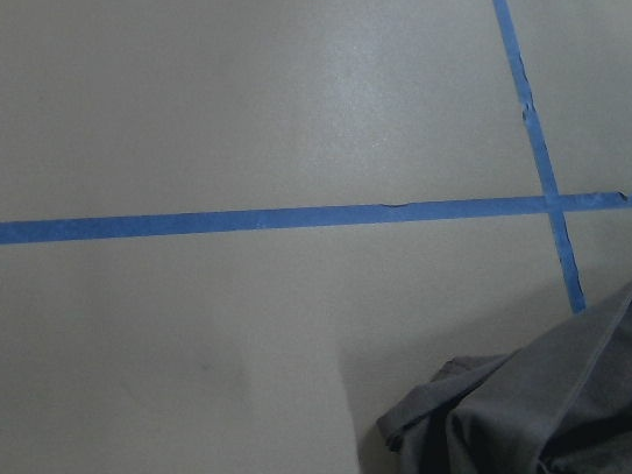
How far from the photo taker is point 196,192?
0.26m

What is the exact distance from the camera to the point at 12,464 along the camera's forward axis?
21.5cm

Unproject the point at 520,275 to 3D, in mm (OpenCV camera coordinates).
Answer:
(110, 21, 293)

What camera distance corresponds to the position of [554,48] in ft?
1.12

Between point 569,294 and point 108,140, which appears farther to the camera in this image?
point 569,294

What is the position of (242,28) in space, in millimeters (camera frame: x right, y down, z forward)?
(-40, -113, 293)

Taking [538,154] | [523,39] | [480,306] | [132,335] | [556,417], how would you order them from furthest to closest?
1. [523,39]
2. [538,154]
3. [480,306]
4. [132,335]
5. [556,417]

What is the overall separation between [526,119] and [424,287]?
4.94 inches

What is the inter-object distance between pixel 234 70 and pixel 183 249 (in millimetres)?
101

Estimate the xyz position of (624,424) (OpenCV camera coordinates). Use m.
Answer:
(0.152, 0.092, 0.269)

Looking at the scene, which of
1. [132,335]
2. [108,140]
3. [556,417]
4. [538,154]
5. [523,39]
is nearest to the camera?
[556,417]

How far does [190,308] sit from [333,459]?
0.09 m

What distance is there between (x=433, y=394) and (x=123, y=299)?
144mm

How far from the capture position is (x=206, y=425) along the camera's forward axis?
0.775 ft

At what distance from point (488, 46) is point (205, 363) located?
0.813ft

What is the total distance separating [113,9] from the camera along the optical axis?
279 millimetres

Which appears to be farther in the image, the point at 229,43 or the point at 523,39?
the point at 523,39

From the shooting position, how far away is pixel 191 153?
26.7 cm

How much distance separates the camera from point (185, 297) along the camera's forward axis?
248 millimetres

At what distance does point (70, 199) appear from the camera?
0.812 ft

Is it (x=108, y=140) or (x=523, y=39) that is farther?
(x=523, y=39)

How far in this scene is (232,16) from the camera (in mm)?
294

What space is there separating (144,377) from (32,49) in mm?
169
